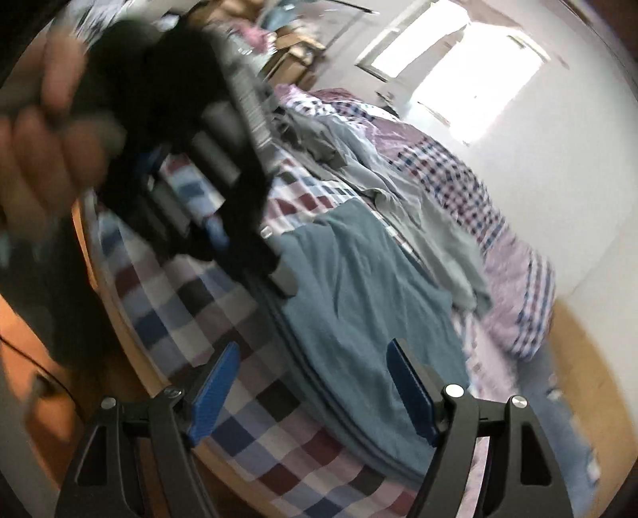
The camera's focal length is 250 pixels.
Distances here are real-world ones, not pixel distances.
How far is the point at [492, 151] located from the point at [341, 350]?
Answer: approx 154.3 cm
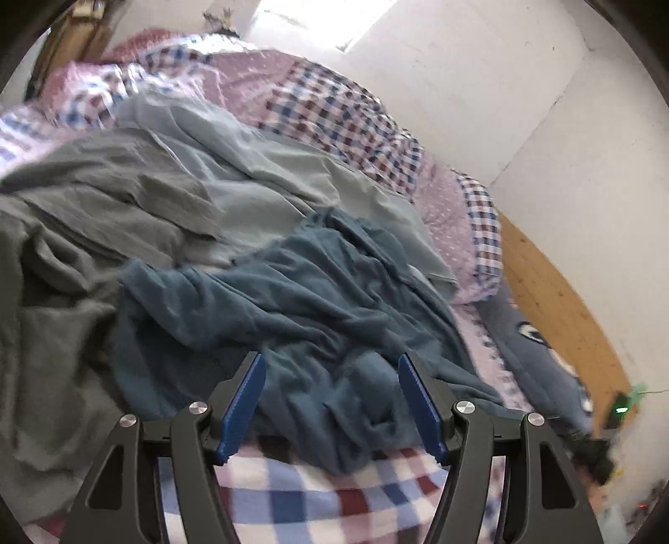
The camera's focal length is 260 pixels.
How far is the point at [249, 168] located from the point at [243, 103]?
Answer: approx 24.5 cm
